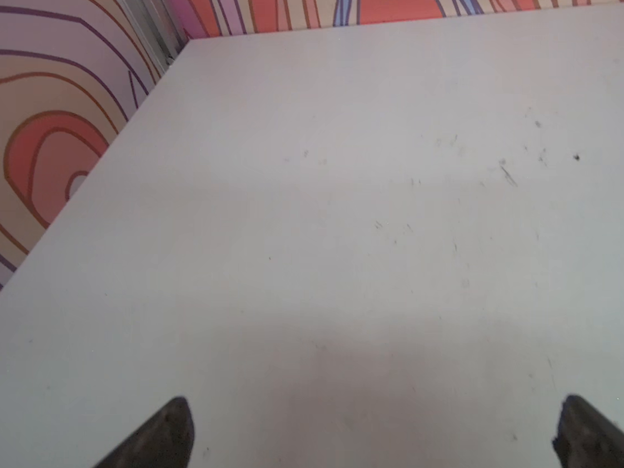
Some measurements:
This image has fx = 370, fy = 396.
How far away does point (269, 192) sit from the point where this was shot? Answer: 0.26 m
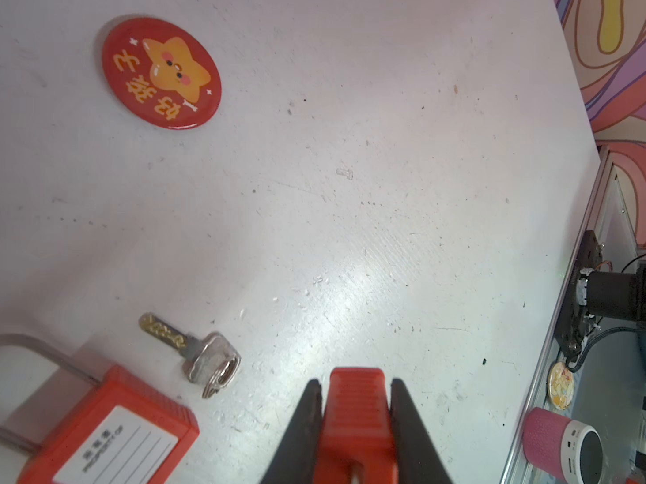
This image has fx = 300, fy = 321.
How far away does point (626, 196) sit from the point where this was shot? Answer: 0.56 m
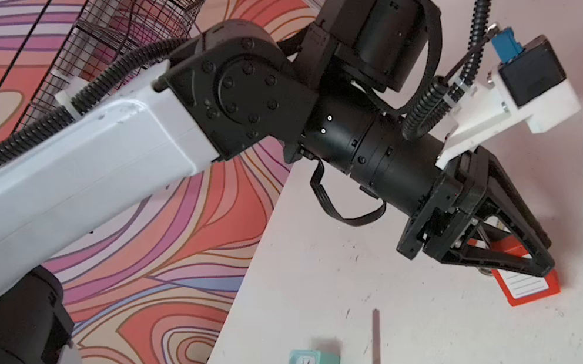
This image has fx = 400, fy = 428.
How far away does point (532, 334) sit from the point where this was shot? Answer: 0.27 m
